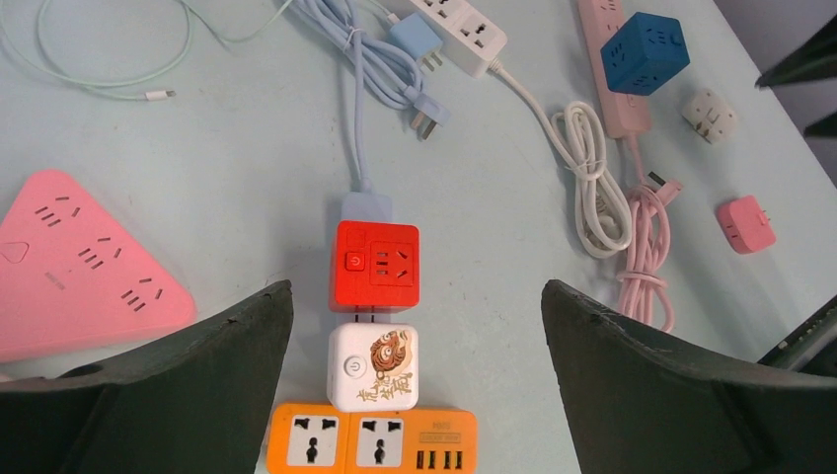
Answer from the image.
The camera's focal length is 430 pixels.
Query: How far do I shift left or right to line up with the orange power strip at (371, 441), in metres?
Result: It's 0.036 metres to the left.
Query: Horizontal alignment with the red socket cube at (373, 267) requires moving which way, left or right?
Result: Easy: left.
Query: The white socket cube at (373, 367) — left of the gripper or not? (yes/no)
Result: Yes
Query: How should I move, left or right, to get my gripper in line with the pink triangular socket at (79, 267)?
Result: Left, no doubt.
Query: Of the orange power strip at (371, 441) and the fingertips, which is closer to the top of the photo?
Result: The fingertips are nearer the top of the photo than the orange power strip at (371, 441).
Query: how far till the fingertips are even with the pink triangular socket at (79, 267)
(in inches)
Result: 3.6 inches in the pointing direction.
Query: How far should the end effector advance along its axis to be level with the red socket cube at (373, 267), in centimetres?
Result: Around 9.3 centimetres to go.
